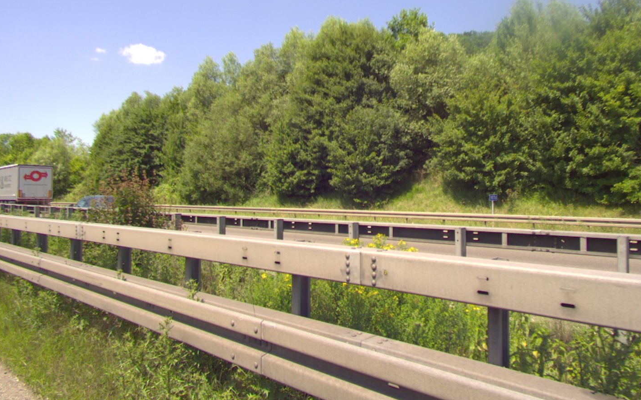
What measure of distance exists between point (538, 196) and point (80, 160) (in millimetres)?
75259

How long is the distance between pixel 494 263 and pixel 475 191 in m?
16.3

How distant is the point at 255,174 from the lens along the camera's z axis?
124 ft

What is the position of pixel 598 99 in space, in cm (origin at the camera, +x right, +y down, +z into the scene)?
(1256, -441, 1981)

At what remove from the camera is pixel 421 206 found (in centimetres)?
2682

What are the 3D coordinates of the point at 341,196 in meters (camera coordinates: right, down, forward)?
(1.46, -0.25, 31.81)

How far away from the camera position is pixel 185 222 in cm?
785

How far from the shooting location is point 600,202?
67.4ft

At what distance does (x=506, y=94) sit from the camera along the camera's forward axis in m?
27.2

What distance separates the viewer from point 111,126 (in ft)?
220

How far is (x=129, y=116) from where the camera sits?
55158 millimetres

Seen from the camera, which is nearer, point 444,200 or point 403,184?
point 444,200

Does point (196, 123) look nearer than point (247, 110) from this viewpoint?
No

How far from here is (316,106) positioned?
103 feet

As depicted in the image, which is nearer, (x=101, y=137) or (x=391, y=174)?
(x=391, y=174)

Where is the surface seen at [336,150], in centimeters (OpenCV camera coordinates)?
(106, -315, 2911)

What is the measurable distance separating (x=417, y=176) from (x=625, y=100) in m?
13.6

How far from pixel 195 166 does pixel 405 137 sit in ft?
66.8

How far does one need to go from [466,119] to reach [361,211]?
28.7ft

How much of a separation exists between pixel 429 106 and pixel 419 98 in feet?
5.98

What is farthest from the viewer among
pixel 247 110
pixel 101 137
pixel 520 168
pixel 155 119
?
pixel 101 137

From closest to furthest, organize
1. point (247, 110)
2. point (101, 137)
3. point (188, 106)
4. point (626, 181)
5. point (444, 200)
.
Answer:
point (626, 181) → point (444, 200) → point (247, 110) → point (188, 106) → point (101, 137)

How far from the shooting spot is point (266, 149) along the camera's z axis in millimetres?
37822
